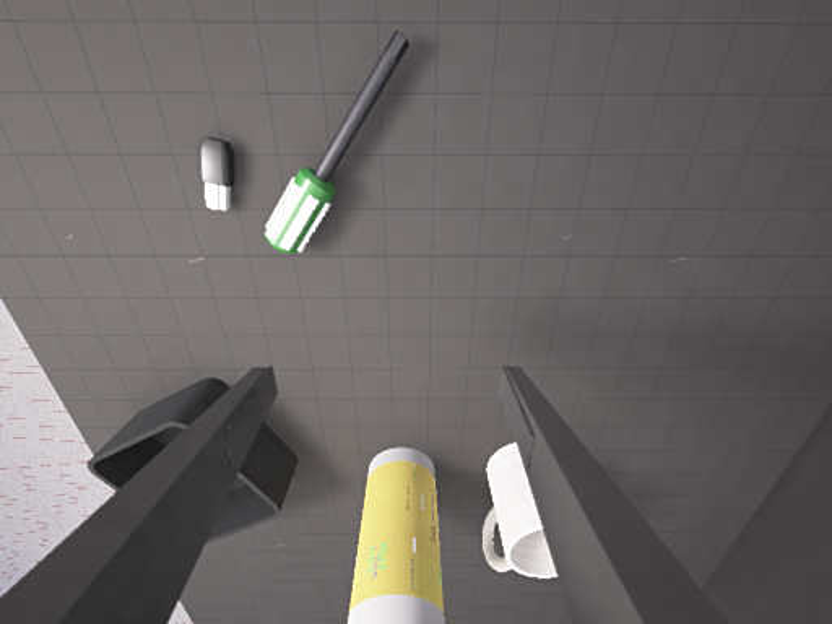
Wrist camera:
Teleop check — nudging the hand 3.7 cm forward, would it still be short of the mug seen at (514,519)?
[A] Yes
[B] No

[A]

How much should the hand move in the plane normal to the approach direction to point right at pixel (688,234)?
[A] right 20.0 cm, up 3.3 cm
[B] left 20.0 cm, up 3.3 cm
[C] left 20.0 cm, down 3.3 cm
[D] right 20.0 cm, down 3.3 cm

[A]

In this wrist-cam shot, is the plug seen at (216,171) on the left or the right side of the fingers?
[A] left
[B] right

[A]

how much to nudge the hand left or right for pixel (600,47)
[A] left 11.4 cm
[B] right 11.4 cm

[B]

